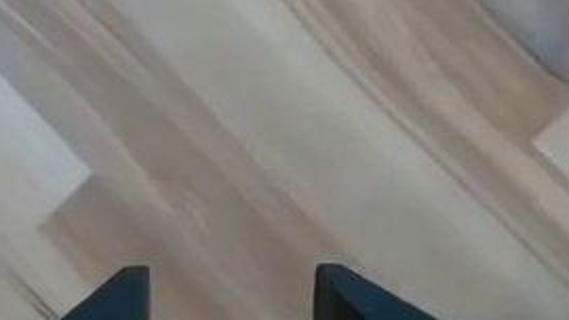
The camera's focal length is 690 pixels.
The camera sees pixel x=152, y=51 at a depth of 28.0 centimeters.
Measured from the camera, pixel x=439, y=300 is 28.3 centimeters away.
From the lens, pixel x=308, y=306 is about 27.7 centimeters away.
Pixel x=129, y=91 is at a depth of 27.7 centimeters.
